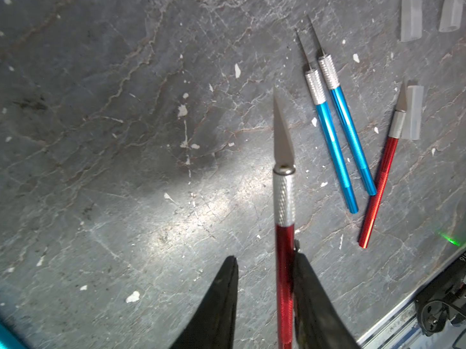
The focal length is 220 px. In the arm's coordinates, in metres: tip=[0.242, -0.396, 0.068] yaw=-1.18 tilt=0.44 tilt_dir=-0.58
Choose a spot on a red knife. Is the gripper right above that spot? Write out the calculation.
Red knife: at (283, 281)
Spot straight below the gripper: (265, 270)
Offset right in the image ≈ 0.002 m
Offset up in the image ≈ 0.006 m, after correcting for the viewing angle (in raw pixels, the point is below the landing spot)
Image right, in the arm's axes = (cos(yaw), sin(yaw)) = (cos(-1.18), sin(-1.18)) = (0.381, -0.925)
Image up, in the arm's axes = (-sin(yaw), cos(yaw)) = (0.925, 0.381)
Move = offset right × image right + offset up × image up = 0.002 × (0.381, -0.925) + 0.006 × (0.925, 0.381) = (0.006, 0.000) m
Target = tip + move = (0.242, -0.396) + (0.006, 0.000) = (0.248, -0.396) m
Distance to move = √(0.006² + 0.000²) = 0.006 m
Lined up (within 0.02 m)? 0.006 < 0.02, so yes
